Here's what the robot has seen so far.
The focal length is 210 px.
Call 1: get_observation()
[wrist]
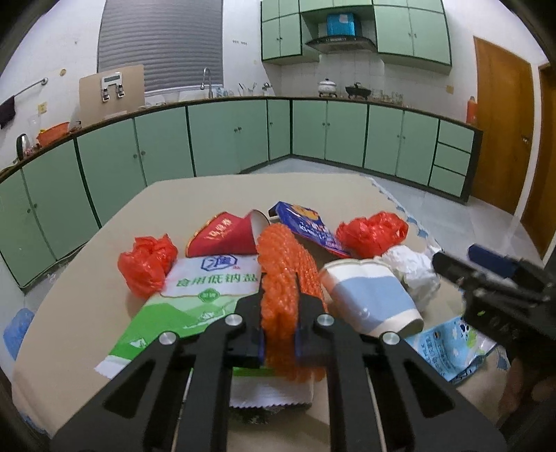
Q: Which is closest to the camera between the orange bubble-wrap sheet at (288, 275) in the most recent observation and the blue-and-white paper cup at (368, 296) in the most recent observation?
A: the orange bubble-wrap sheet
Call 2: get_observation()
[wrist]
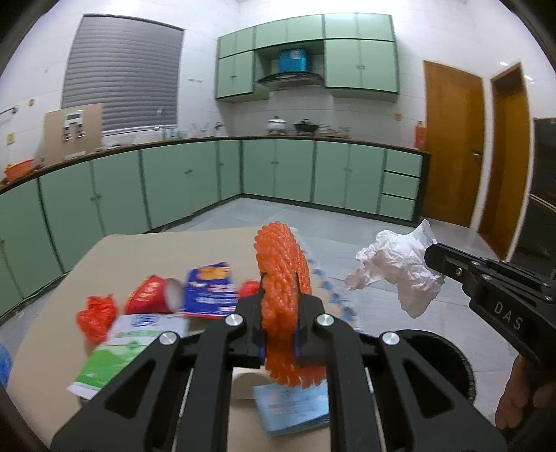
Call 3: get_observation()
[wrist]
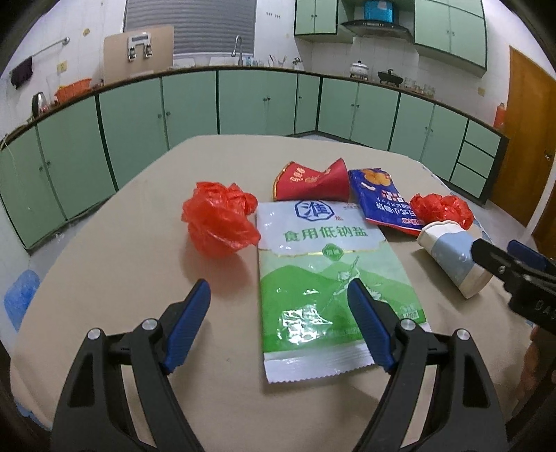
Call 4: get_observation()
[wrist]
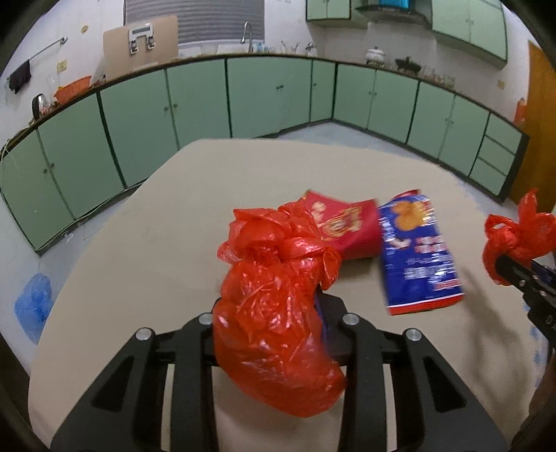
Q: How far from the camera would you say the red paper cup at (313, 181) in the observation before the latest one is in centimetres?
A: 22.4 cm
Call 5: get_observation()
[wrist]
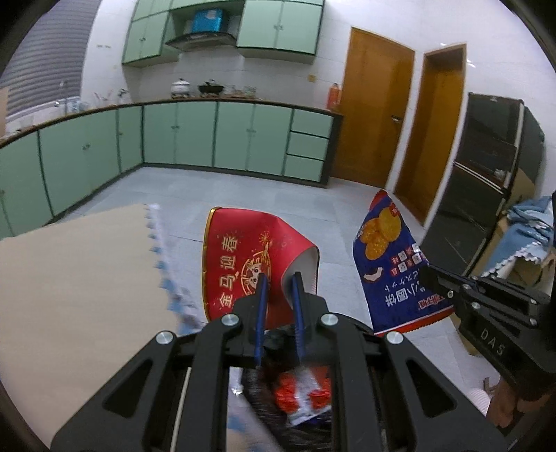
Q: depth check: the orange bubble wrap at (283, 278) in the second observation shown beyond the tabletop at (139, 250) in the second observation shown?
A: no
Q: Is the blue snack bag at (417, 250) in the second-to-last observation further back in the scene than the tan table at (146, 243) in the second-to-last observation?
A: no
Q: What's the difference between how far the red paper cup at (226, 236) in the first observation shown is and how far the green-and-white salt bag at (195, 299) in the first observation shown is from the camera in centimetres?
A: 8.1 cm
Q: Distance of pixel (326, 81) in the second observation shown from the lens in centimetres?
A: 190.5 cm
